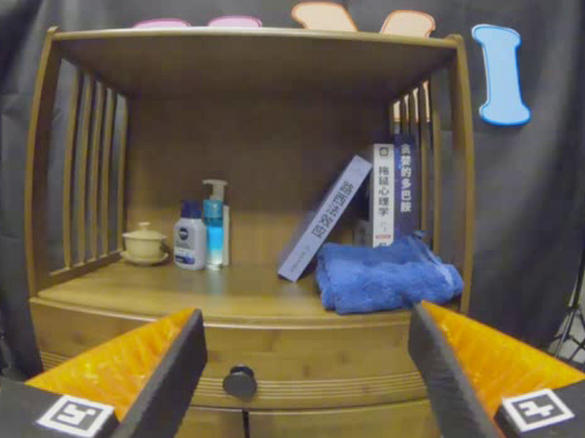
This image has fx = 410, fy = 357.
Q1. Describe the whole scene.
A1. A wooden cabinet with an open shelf stands in front of dark fabric, with colourful cut-out shapes along the top. On the shelf are a small lidded cup, a couple of bottles, some books with Chinese writing on their spines, and a folded blue towel. Two orange gripper fingers with black-and-white markers reach in from the bottom corners.

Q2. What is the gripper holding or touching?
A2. The gripper isn't holding anything.

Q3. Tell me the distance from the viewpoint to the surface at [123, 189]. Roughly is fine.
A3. Approximately 31 inches

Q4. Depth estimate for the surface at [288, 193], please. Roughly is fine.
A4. Approximately 33 inches

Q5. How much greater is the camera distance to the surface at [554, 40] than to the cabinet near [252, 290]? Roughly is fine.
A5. Approximately 13 inches

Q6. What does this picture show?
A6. It shows an open gripper facing a wooden shelf that holds a lidded cup, bottles, books and a blue towel.

